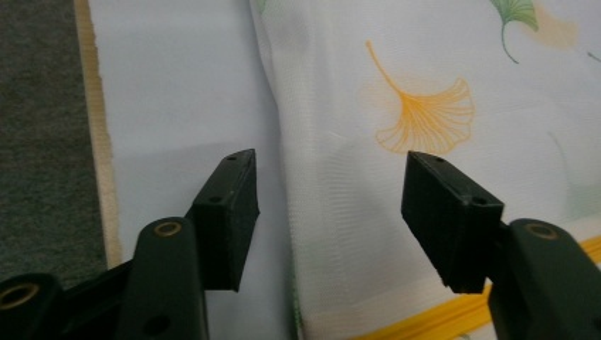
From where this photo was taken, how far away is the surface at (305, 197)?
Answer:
Maybe 12.1 centimeters.
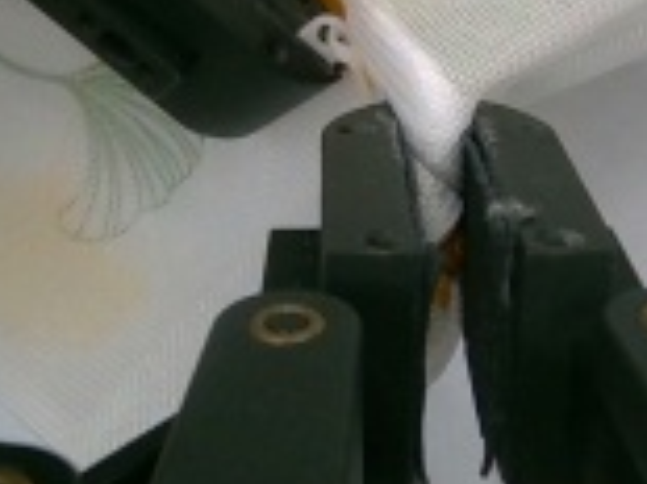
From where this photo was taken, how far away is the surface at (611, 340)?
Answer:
Maybe 6.9 centimeters.
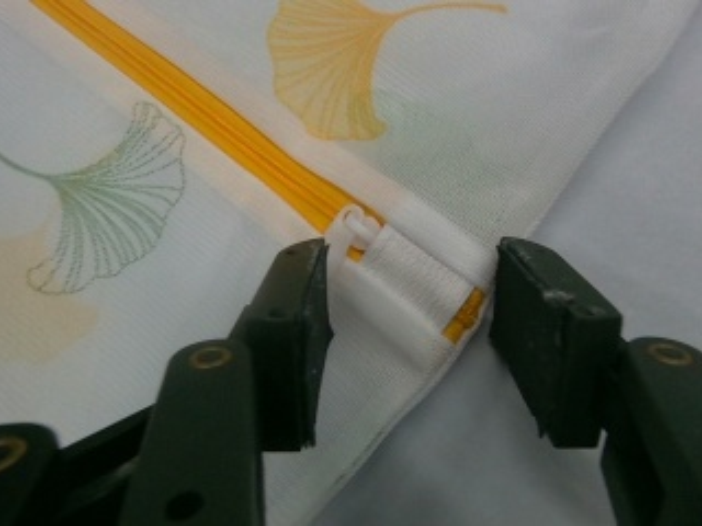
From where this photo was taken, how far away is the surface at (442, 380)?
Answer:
Maybe 9.9 centimeters.
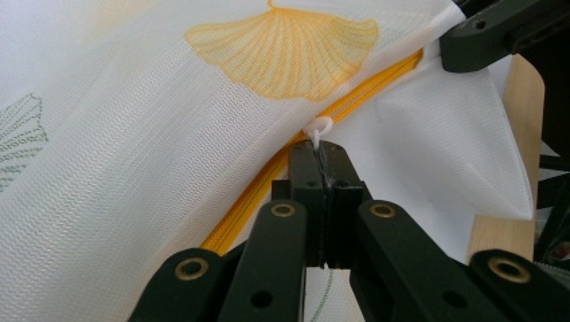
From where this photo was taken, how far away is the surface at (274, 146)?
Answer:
Maybe 8.6 centimeters.
